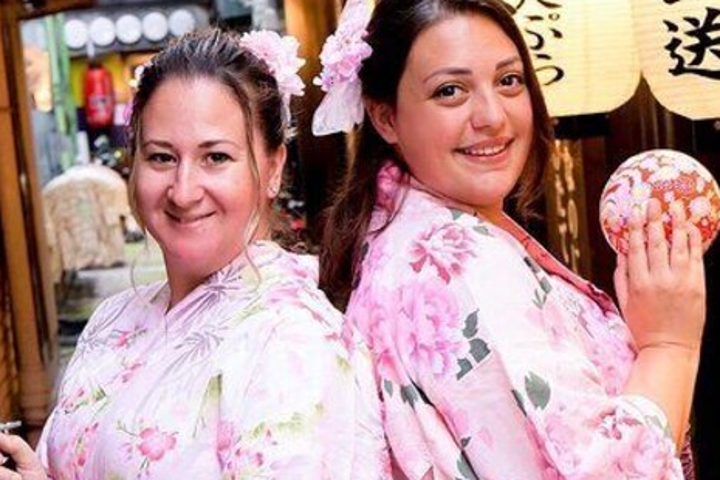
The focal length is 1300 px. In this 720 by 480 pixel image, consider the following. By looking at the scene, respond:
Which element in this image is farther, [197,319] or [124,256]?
[124,256]

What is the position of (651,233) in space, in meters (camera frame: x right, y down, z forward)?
(0.74, -0.02, 3.35)

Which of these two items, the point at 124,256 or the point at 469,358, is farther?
the point at 124,256

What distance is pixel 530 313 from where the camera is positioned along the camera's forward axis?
10.6ft

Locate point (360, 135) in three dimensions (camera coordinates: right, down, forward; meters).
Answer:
(0.00, -0.30, 3.77)

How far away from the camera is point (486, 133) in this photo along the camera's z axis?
11.3 feet

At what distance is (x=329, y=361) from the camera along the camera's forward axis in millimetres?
3058

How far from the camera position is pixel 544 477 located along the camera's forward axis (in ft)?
10.1

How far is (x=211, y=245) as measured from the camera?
322 cm

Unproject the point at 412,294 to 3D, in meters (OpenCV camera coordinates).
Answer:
(0.13, 0.14, 3.29)

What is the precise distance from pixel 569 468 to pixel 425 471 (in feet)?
1.31

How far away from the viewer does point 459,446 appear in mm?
3201

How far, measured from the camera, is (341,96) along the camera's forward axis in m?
3.63

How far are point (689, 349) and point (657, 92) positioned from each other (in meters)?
1.44

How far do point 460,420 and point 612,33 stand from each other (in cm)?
292

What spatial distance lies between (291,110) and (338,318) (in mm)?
611

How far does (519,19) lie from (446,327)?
9.65 feet

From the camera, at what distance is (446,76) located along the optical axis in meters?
3.43

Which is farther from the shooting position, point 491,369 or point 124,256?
point 124,256

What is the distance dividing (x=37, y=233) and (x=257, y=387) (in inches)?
580

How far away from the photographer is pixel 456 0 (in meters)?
3.45
